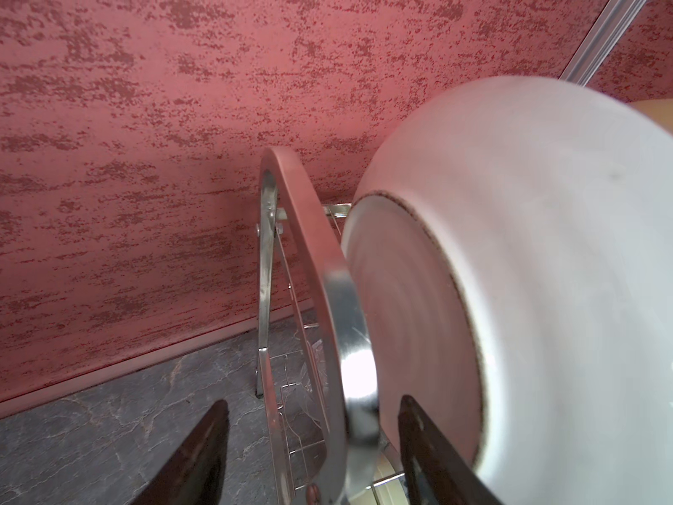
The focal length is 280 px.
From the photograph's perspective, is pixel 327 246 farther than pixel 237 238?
No

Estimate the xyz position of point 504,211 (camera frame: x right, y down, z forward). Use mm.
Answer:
(47, -11, 85)

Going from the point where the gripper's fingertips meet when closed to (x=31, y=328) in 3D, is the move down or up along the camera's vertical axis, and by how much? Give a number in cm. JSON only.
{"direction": "down", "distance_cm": 3.7}

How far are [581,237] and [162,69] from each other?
284 millimetres

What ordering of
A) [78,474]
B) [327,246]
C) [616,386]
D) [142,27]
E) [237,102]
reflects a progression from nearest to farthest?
[616,386] < [327,246] < [142,27] < [237,102] < [78,474]

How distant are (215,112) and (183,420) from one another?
394 millimetres

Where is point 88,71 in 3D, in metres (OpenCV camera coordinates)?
(-0.187, -0.127, 0.197)

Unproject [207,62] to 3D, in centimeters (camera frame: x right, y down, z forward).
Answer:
(-11.1, -15.2, 23.3)

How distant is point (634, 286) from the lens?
7.0 centimetres

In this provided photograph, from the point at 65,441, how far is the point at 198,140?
0.412 metres

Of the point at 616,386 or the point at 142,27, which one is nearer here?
the point at 616,386

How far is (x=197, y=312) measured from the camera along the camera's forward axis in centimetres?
45.3

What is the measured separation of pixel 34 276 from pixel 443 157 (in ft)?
1.321

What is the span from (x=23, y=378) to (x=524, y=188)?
59.4 cm

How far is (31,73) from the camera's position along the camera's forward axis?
18.2 cm

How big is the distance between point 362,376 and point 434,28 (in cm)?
37.8

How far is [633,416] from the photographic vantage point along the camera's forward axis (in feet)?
0.230

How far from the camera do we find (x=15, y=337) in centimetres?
31.2

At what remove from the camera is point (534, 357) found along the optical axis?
0.263ft

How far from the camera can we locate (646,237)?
0.070 metres

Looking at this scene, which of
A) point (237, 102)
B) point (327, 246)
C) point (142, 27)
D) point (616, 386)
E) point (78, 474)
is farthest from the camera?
point (78, 474)

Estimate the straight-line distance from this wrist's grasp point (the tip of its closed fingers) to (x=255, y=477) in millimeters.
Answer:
381

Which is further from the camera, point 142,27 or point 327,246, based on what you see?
point 142,27

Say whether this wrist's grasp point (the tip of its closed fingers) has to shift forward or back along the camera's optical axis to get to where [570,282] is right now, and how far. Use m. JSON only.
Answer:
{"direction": "back", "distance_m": 0.019}

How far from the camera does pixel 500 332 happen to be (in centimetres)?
8.5

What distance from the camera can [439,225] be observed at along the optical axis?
0.323 ft

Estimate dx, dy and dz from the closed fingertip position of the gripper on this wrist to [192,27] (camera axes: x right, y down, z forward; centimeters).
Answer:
(-10.4, -21.6, 11.9)
